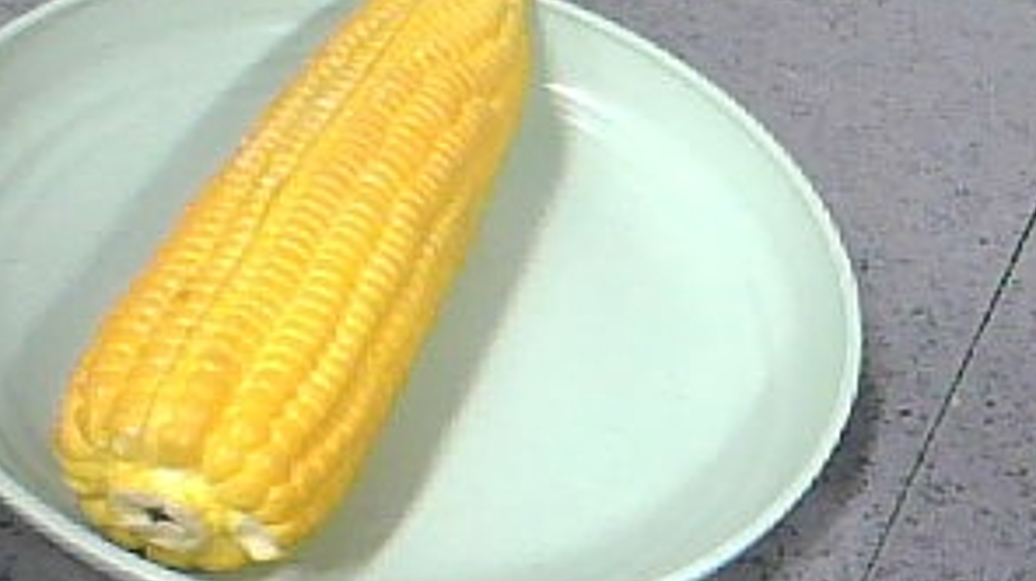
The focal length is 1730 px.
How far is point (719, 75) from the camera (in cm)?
44.8
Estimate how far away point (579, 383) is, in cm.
35.5
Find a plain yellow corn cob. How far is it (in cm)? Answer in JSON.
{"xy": [236, 386], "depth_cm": 29.5}
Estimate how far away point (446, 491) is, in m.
0.328
